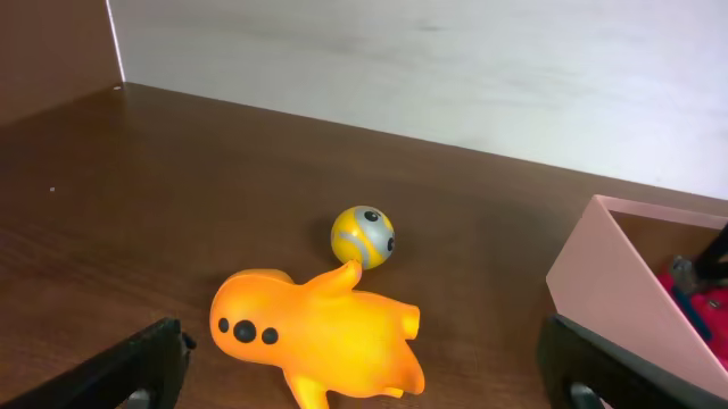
Hey, can you tell whether the gripper is left or right of the smooth orange animal in this picture?
Right.
where is the smooth orange animal at pixel (316, 328) relative to the ball at pixel (362, 231) in camera left/right, up/down, forward/back terms?
0.026 m to the left, 0.051 m down, 0.092 m back.
